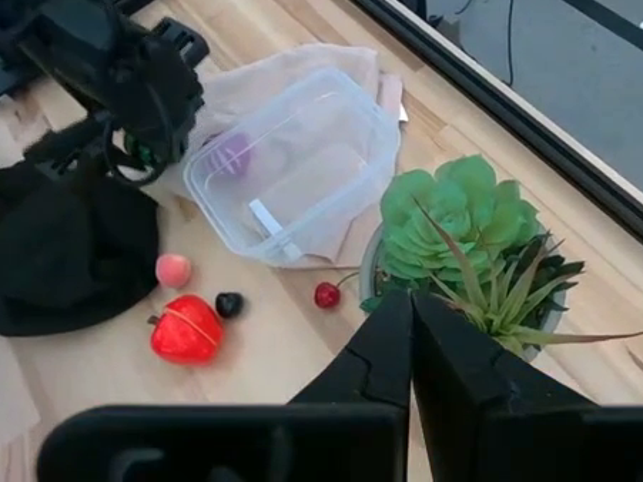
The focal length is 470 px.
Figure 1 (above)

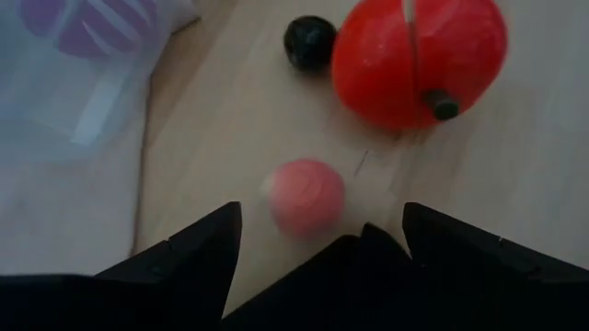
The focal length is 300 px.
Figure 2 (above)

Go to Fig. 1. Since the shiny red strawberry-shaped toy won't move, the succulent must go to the left in the image to meet it.
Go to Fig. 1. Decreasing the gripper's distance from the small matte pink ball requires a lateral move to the left.
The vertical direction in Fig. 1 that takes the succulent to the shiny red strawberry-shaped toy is down.
